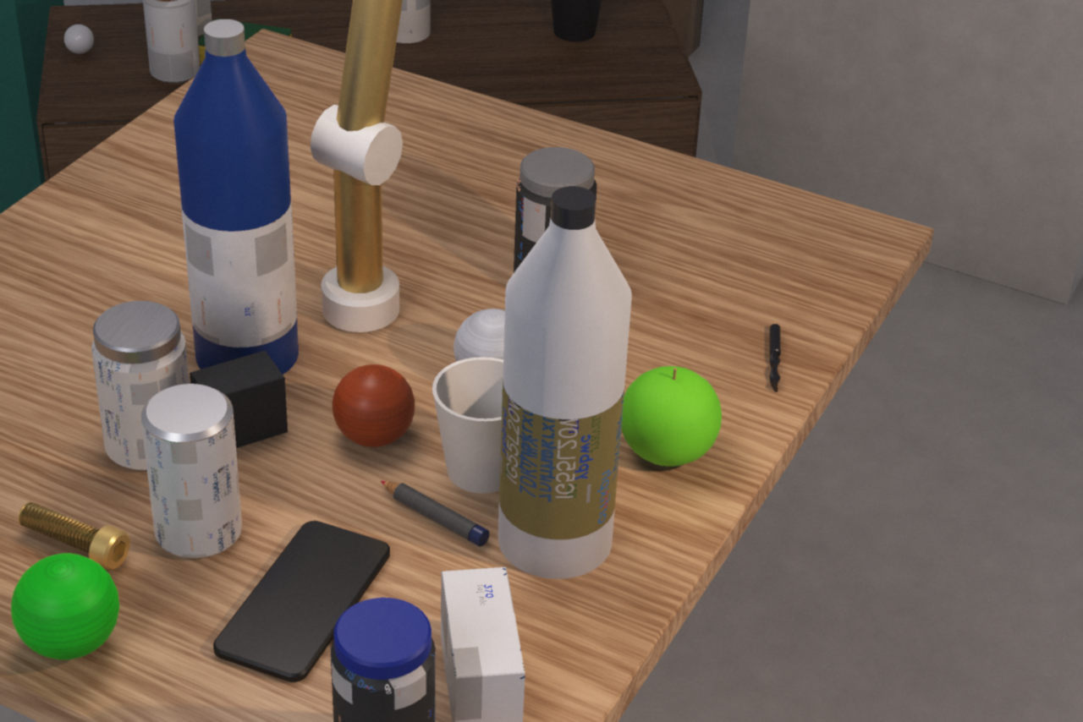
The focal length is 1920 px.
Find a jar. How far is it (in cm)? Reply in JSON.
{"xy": [383, 664], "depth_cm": 120.4}
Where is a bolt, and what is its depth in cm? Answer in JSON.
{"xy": [78, 534], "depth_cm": 143.0}
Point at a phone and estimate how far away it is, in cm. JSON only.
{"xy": [301, 601], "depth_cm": 140.2}
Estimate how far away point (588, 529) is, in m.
1.420
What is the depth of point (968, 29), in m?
3.061
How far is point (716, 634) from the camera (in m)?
2.605
